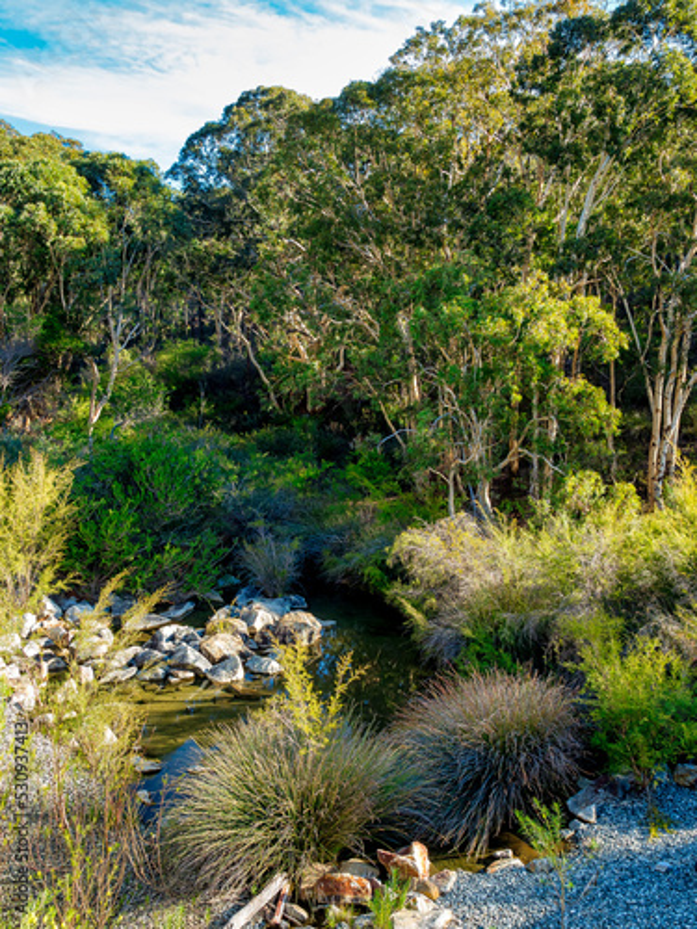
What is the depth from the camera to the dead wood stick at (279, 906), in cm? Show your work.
Opposite edges: (288, 880), (273, 926)
Actual size across the line of sight ≈ 29.8 cm
Size in the image = √((288 - 273)² + (926 - 880)²) = 48 px
Focal length ≈ 640 px
Distance = focal length · actual size / size in the image = 640 · 29.8 / 48 = 397.3 cm
